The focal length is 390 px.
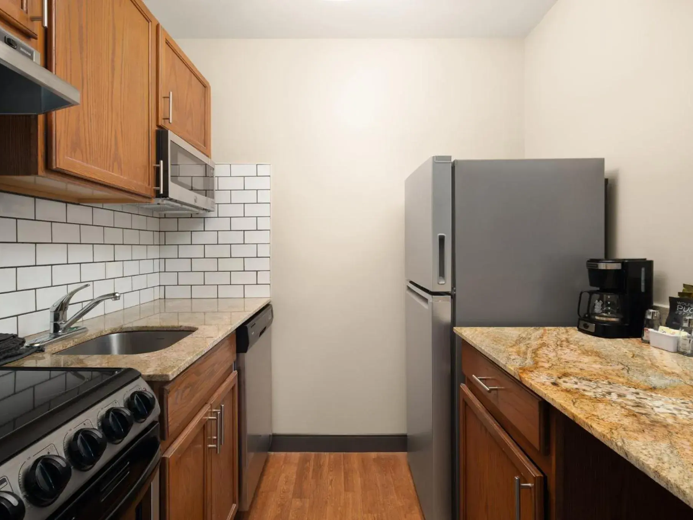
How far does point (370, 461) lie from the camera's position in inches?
92.6

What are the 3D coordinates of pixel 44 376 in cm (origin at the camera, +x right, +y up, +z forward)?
(-69, -27, 87)

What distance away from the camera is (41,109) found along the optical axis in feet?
3.10

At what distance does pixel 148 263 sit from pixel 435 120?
196 cm

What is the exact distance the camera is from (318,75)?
2444mm

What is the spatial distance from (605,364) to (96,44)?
181 cm

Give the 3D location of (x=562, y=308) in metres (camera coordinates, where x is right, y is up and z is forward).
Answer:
(0.90, -0.20, 1.64)

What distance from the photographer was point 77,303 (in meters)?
1.64

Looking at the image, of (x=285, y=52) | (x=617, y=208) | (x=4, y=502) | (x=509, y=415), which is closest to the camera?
(x=4, y=502)

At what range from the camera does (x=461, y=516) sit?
1505 millimetres

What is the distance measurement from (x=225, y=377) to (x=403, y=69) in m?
2.08

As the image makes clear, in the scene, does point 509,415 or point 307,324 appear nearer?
point 509,415

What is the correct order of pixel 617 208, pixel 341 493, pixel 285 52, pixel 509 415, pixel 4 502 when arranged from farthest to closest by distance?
1. pixel 285 52
2. pixel 341 493
3. pixel 617 208
4. pixel 509 415
5. pixel 4 502

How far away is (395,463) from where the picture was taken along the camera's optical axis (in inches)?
92.4

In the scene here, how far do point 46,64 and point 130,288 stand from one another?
129cm

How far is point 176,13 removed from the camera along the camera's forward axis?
2159 millimetres

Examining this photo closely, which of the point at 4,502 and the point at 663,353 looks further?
the point at 663,353

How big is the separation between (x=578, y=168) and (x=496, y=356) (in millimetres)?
972

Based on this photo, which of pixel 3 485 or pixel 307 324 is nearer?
pixel 3 485

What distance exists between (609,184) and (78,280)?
93.0 inches

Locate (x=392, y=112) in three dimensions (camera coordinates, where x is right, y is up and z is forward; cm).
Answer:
(29, 93, 246)

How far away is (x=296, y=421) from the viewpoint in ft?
8.12

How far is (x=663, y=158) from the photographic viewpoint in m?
1.46
